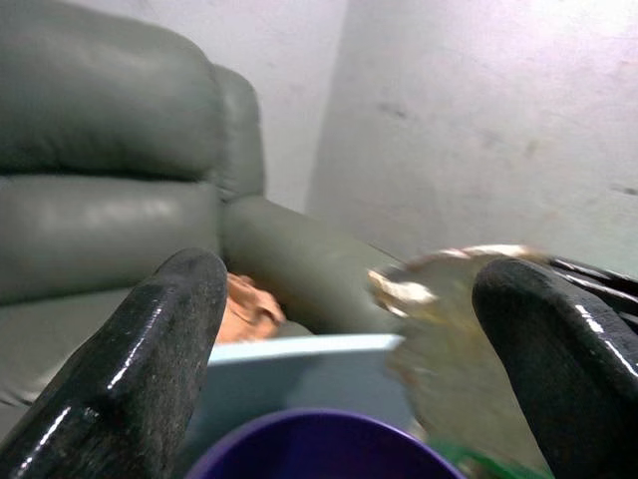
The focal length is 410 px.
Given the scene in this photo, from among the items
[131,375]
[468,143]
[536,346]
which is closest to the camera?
[131,375]

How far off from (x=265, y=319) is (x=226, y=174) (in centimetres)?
41.4

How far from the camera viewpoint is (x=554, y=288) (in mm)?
77

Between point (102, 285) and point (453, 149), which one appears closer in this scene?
point (102, 285)

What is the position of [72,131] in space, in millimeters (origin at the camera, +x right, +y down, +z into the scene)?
(-506, -219, 811)

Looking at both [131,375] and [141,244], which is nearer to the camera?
[131,375]

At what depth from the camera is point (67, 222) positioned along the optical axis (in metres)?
0.814

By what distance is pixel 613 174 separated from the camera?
0.819m

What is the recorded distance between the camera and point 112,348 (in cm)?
6.0

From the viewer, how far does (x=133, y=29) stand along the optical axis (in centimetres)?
88.8

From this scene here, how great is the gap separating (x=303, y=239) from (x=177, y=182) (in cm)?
32.2

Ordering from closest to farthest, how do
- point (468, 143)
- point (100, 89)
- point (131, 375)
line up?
1. point (131, 375)
2. point (100, 89)
3. point (468, 143)

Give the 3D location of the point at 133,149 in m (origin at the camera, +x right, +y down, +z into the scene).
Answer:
(-0.403, -0.192, 0.855)

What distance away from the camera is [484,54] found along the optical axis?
1.012 metres

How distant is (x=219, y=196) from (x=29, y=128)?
404 mm

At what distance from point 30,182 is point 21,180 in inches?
0.64

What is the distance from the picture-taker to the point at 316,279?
2.709ft

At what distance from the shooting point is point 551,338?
7.3cm

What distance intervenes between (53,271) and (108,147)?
0.275 m

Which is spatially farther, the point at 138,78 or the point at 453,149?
the point at 453,149

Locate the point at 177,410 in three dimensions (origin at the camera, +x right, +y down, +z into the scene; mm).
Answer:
(-26, 31, 73)

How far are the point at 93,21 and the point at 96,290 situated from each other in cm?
56.7

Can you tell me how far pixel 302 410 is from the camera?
1.340 ft
